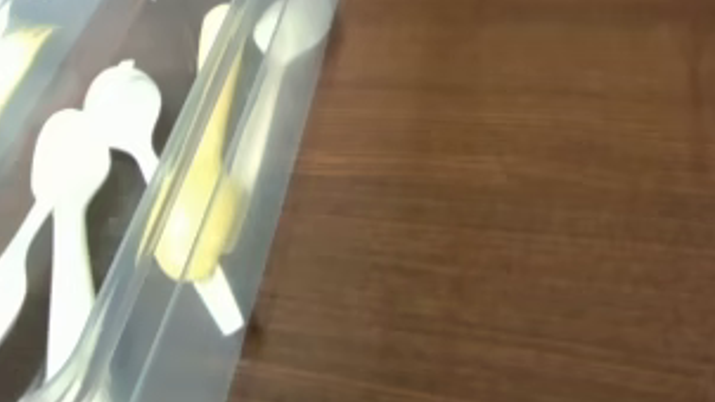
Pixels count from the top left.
(1) How far away does the spot at (567, 81) sit from the point where this was shot (centimetres)? Just the number.
Solution: 32.7
(2) The spot at (263, 13) is how far from the spot at (567, 81) (centimetres)? Just the number.
Solution: 14.4
(3) Which sits in front relative to the camera, the spot at (263, 13) or the spot at (706, 109)?
Solution: spot at (263, 13)
(4) What's the range from the camera to the spot at (446, 232) (centimetres)? Just the number.
Solution: 28.6
(5) how far apart the spot at (706, 109) and the spot at (635, 154)
Give it in centimetres. Just the number.
Solution: 3.9
(6) Compute the depth of the spot at (635, 154) in camera coordinates. Give it in centimetres. Just the number.
Solution: 29.7
(7) Estimate how far from the lens the spot at (377, 266) is. Give it in centimetres. Just the number.
Solution: 28.1
